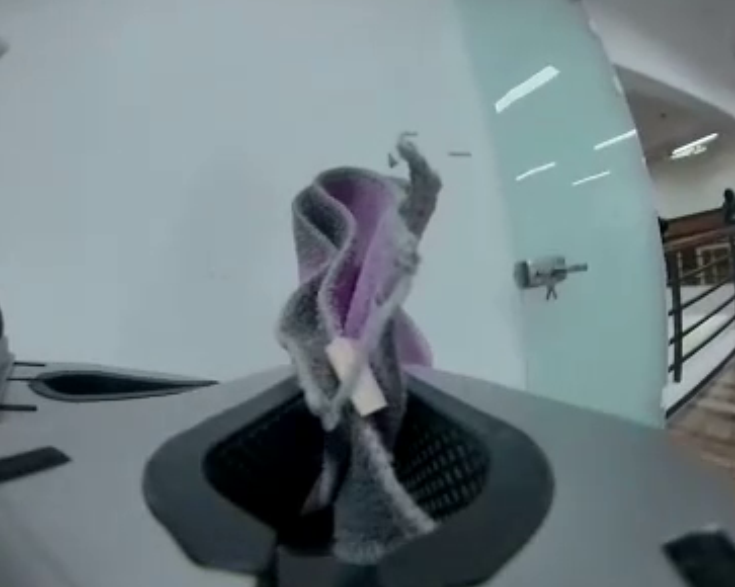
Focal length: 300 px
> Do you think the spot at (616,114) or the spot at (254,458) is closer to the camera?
It looks like the spot at (254,458) is nearer.
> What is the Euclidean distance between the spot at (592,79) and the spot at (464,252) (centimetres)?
roughly 104.8 centimetres
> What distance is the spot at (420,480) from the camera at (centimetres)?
9.5 centimetres, roughly.
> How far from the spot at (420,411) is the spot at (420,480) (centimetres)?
My estimate is 2.6 centimetres.
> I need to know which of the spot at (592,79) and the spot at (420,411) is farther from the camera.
The spot at (592,79) is further away.
